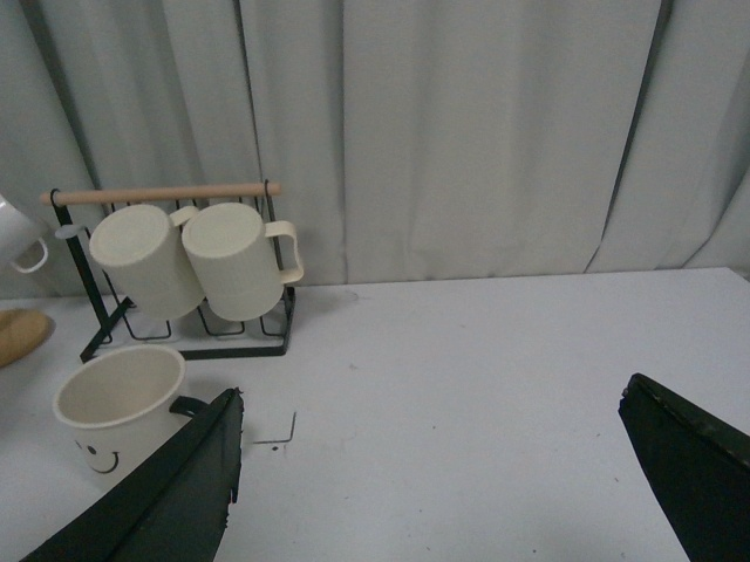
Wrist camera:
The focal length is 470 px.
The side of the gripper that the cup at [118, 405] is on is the left.
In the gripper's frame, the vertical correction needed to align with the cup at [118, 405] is 8.4 in down.
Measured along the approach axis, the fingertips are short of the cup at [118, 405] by 8.3 in.
